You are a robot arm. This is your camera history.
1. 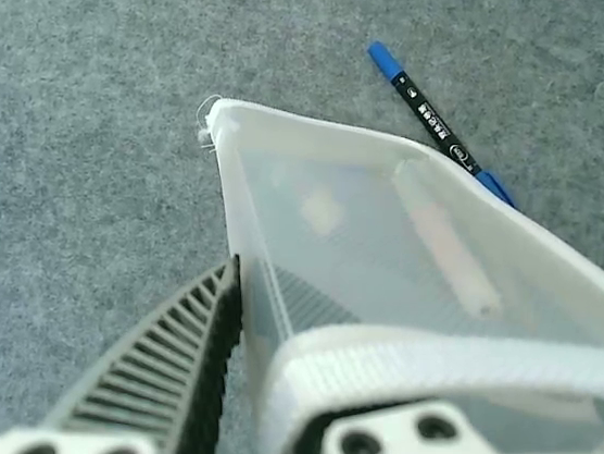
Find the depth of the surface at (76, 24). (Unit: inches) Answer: About 12.4 inches.
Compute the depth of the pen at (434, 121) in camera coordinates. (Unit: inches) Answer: About 11.8 inches.
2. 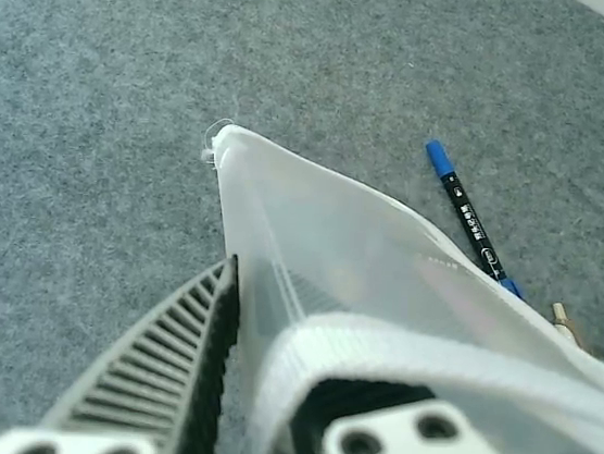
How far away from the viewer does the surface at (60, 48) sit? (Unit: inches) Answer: About 13.1 inches.
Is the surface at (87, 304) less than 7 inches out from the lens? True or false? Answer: False.
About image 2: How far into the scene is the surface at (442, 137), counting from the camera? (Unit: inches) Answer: About 13.9 inches.
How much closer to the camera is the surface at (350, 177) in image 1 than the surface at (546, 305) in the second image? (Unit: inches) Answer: 1.9 inches.
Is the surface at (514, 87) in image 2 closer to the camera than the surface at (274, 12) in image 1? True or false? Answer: False.
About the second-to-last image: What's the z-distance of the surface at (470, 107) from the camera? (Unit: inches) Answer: About 12.2 inches.
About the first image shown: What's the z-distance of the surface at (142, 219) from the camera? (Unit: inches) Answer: About 11.5 inches.
